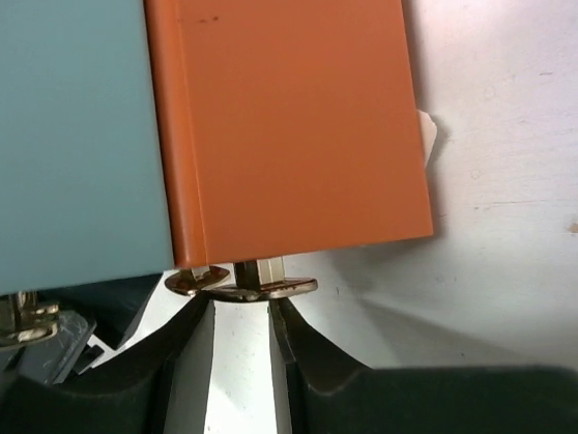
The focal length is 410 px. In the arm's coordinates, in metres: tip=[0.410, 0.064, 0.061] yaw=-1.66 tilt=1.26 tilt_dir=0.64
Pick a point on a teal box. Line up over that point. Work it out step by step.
Teal box: pixel (44, 190)
Spot straight below the gripper: (332, 287)
Offset right in the picture ≈ 0.054 m (measured in the arm's xy plane; from this camera angle, the point appears left of the landing spot)
Offset up in the picture ≈ 0.035 m
Picture right, in the arm's axes = (cos(yaw), sin(yaw)) = (cos(-1.66), sin(-1.66)) = (-0.089, -0.996)
Picture up, in the arm's axes = (-sin(yaw), cos(yaw)) = (0.996, -0.089)
Move = offset right * picture right + offset up * picture up = 0.054 * (-0.089, -0.996) + 0.035 * (0.996, -0.089) = (0.030, -0.057) m
Target = tip + move = (0.410, 0.064) + (0.030, -0.057) = (0.440, 0.007) m
Distance to move = sqrt(0.030^2 + (-0.057)^2) = 0.064 m
Already lined up (within 0.02 m)? 0.064 >= 0.02, so no
